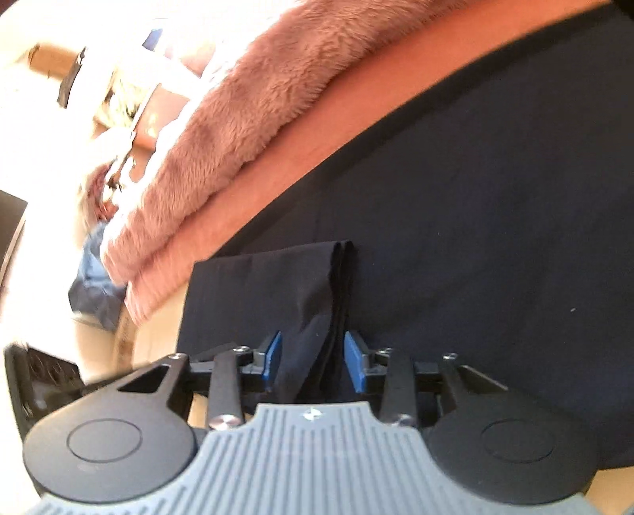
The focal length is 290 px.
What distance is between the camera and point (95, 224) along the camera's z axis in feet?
4.09

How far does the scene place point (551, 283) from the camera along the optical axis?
3.62 inches

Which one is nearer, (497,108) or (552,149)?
(552,149)

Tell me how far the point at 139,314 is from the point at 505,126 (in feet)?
2.54

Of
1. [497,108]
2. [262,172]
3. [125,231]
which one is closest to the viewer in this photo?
[497,108]

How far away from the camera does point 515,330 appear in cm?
10.0

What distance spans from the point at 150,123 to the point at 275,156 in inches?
69.02

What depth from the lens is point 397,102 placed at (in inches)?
7.61

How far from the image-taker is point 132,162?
1.46m

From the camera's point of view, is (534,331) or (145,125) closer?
(534,331)

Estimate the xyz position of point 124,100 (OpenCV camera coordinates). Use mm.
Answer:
(-1115, -980, 1288)

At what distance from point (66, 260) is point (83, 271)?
27.0 centimetres

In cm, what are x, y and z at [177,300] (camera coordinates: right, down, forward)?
(-23.1, 6.0, 47.0)

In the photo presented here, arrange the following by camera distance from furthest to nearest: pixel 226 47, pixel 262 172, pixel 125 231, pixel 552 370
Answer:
pixel 226 47 > pixel 125 231 > pixel 262 172 > pixel 552 370

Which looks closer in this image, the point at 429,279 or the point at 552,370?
the point at 552,370

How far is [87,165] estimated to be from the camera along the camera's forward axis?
1.07m

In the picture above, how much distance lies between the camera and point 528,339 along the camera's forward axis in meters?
0.09

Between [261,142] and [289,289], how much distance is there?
6.96 inches

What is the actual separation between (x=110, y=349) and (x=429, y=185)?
155.7 cm

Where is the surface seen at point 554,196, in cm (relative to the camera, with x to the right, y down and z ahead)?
(10.8, -3.1, 9.6)

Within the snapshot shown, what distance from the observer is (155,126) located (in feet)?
5.05

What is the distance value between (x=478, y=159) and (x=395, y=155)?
5.9 centimetres
